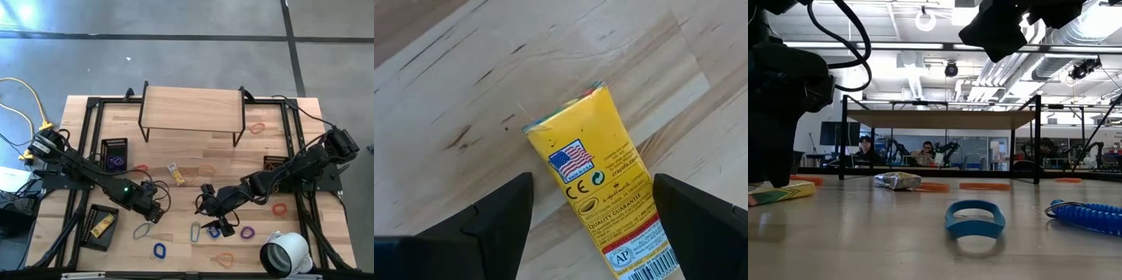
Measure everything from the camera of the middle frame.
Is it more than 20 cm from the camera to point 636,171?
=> no
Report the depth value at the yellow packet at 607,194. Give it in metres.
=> approx. 0.09 m
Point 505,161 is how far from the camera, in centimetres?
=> approx. 10 cm
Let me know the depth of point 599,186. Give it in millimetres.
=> approx. 93 mm
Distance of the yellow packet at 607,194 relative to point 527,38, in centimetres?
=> approx. 7 cm
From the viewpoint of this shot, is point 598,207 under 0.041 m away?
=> no
